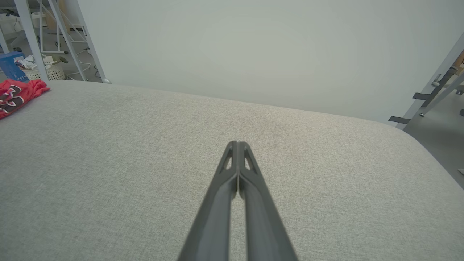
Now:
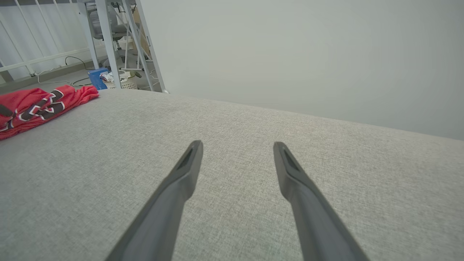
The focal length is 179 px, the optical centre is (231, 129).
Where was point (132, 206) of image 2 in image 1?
[123, 156]
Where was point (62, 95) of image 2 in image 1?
[20, 89]
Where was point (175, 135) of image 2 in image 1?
[137, 117]
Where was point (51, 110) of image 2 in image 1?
[13, 104]
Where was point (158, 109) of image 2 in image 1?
[117, 99]
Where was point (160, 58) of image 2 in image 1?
[98, 48]
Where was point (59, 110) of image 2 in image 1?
[19, 103]
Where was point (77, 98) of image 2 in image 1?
[31, 92]
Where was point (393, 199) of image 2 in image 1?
[256, 138]
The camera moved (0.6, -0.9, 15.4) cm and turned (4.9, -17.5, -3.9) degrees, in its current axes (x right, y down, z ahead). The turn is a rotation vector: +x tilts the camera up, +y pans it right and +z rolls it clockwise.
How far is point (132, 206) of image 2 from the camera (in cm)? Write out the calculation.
Same point in image 1: (123, 156)
Lens distortion: small
With the camera's turn undone = (123, 156) rotated by (-4.9, 17.5, 3.9) degrees = (185, 163)
Shift in x = 185 - 132 = 53 px
Pixels from centre = 185 - 231 = -46 px
Depth = (focal length · move right - pixels from centre · move ahead) / shift = (179 · 0.6 - (-46) · 15.4) / 53 = (107.4 - (-708.4)) / 53 = 815.8 / 53 = 15.4 cm
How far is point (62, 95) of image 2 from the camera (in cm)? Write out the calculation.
Same point in image 1: (20, 89)
Lens distortion: too large to triangulate
Depth ≈ 33.4 cm
